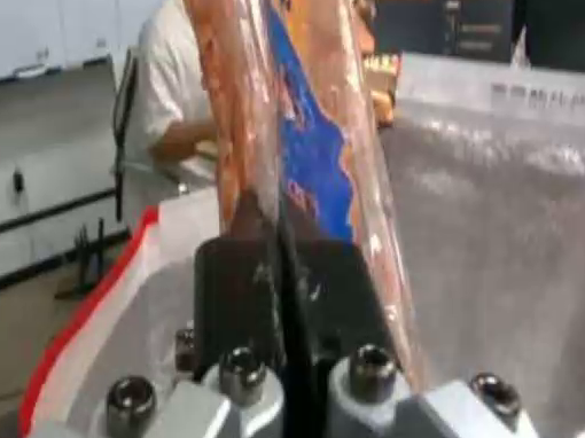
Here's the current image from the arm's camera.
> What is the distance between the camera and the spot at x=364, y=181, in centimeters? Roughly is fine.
about 17 centimeters
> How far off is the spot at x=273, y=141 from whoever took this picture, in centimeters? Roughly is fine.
about 14 centimeters
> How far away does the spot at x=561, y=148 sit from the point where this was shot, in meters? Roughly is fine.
about 0.33 meters
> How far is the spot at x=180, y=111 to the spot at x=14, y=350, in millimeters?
about 1232 millimeters
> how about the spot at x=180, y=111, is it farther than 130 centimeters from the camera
yes
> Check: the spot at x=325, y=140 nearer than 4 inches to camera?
no
